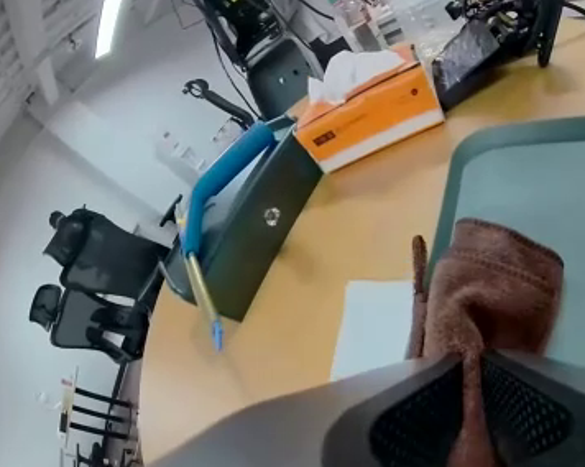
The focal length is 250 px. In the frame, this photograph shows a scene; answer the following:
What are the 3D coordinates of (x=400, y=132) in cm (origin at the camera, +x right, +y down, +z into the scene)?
(10.7, -10.9, 23.1)

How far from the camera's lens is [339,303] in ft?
0.64

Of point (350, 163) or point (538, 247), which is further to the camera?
point (350, 163)

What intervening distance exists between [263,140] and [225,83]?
4713mm

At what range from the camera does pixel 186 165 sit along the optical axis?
12.606 ft

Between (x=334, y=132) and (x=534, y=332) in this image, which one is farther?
(x=334, y=132)

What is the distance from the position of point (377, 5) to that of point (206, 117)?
13.816ft

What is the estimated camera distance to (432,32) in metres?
0.28

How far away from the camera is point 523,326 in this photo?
8.7 centimetres

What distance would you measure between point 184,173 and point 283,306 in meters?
4.17

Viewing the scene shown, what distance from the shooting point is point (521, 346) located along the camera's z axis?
86 mm

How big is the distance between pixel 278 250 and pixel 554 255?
26.7cm

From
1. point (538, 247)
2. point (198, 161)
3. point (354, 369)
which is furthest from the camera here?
point (198, 161)

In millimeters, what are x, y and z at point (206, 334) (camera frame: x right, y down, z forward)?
(-120, 133, 333)

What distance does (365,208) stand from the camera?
231 mm

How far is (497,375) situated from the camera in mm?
71

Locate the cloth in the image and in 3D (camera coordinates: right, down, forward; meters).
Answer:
[498,295], at (0.101, 0.033, 0.093)

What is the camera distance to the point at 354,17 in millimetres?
380
